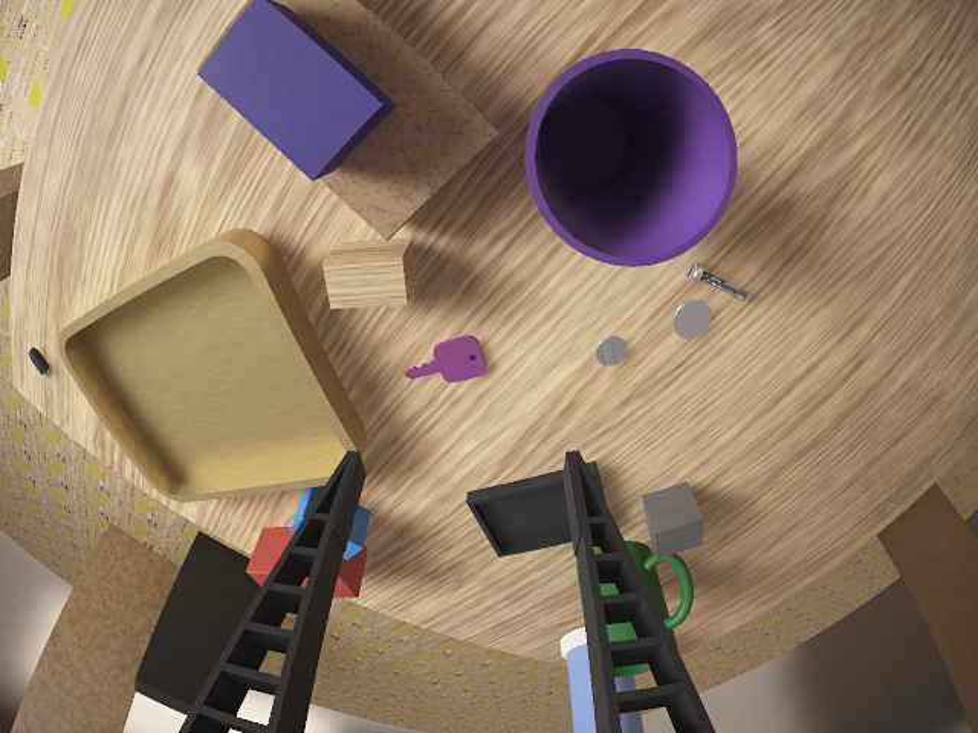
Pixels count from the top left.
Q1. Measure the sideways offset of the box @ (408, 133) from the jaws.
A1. 25 mm left

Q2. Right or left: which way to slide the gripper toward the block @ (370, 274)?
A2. left

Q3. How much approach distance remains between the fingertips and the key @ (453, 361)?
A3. about 115 mm

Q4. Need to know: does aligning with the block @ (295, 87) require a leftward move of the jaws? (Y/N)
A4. Y

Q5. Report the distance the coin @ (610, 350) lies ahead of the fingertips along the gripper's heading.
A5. about 118 mm

